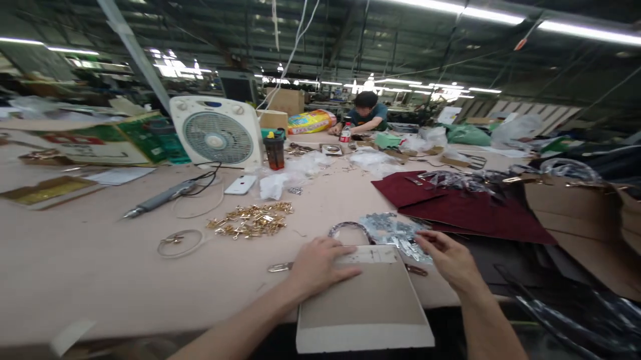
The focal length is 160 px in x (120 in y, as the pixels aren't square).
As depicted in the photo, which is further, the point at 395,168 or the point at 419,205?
the point at 395,168

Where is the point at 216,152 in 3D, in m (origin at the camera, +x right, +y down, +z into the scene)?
(-0.466, -0.153, 0.677)

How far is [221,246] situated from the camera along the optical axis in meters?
0.383

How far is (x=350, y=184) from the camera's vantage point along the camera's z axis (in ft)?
2.244

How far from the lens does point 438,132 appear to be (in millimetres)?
1363

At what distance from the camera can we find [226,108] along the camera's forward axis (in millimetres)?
560

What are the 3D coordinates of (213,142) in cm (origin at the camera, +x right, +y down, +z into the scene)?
(-43.1, -19.3, 61.1)

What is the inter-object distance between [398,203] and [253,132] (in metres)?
0.666

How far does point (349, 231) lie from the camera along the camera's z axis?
1.446ft

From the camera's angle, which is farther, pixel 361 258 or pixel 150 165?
pixel 150 165

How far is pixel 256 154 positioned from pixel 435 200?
740 mm

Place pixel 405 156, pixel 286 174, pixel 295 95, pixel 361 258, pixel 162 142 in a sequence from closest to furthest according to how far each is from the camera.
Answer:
pixel 361 258
pixel 286 174
pixel 162 142
pixel 405 156
pixel 295 95

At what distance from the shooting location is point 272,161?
714 millimetres

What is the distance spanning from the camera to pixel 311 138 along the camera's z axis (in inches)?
52.23

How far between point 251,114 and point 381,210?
0.667 metres

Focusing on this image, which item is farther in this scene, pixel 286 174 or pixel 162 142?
pixel 162 142

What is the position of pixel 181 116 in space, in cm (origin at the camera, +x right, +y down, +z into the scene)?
(-53.1, -31.3, 58.3)

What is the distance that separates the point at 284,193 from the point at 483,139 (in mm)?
2069

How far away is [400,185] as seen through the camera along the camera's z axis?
26.15 inches

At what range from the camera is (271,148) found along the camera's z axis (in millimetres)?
677

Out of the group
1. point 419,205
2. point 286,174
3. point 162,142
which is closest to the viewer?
point 419,205

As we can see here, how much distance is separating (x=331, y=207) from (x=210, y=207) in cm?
38.5

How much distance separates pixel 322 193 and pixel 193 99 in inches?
25.35
